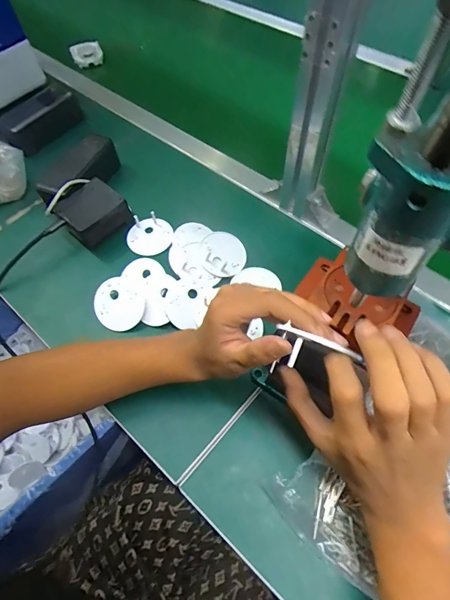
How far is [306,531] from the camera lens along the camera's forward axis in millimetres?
317

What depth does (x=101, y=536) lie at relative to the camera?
15.78 inches

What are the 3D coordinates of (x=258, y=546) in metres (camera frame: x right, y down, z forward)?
(0.029, 0.216, 0.318)

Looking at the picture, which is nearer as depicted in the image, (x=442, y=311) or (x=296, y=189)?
(x=442, y=311)

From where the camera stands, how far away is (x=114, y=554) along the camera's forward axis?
397 millimetres

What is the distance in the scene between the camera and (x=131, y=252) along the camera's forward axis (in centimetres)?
50.1

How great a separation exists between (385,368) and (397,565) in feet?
0.49

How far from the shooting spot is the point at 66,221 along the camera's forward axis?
44.9 centimetres

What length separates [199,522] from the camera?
42.8 centimetres

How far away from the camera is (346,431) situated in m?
0.23

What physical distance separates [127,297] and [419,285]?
344 millimetres

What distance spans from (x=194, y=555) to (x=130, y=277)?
34.1cm

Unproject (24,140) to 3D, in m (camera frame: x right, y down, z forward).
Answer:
(-0.306, -0.244, 0.556)

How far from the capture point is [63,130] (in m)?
0.58

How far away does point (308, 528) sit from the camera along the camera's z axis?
0.32m

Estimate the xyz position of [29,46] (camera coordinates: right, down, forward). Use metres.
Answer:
(-0.291, -0.378, 0.542)

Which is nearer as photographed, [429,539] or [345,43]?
[429,539]

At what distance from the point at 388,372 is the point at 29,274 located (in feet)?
1.44

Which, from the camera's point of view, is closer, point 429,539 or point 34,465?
point 429,539

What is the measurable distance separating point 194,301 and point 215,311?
5.96 inches

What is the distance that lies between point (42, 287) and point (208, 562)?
399mm

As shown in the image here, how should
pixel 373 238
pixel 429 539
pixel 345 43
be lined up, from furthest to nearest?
pixel 345 43 > pixel 429 539 > pixel 373 238

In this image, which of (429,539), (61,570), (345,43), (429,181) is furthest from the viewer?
(61,570)
